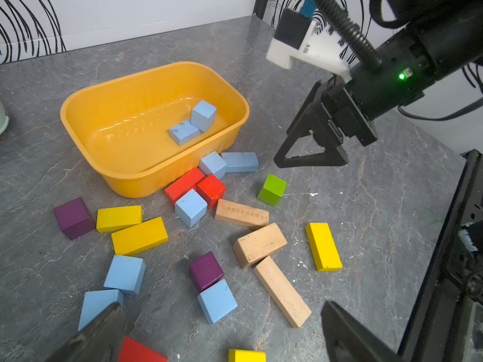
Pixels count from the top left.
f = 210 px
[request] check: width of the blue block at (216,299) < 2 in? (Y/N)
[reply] Y
